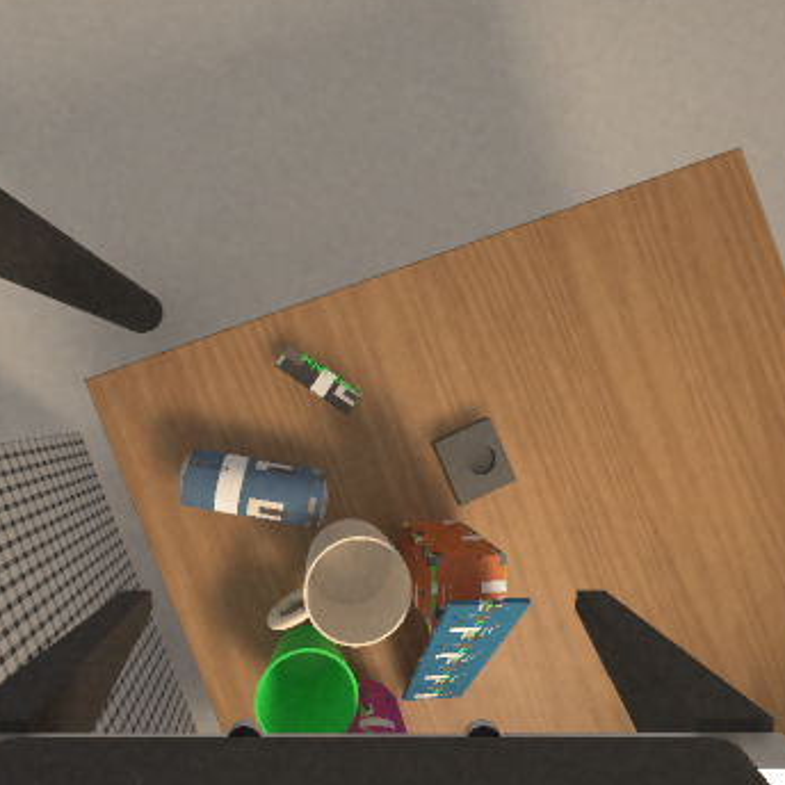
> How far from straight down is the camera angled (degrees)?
10
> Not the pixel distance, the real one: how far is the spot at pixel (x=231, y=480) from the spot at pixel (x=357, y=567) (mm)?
158
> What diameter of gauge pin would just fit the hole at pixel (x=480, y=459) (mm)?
32
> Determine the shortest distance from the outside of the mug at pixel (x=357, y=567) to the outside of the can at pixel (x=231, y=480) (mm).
10
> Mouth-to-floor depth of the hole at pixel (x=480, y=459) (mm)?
9
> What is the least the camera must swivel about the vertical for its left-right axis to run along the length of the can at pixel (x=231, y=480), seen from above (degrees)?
11
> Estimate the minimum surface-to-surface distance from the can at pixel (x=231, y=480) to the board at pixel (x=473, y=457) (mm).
109
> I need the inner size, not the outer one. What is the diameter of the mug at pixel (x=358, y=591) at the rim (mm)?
89
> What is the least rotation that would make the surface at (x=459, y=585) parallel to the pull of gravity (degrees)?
90
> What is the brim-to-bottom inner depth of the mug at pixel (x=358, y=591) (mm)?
75
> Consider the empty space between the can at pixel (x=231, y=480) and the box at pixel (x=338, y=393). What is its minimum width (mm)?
59
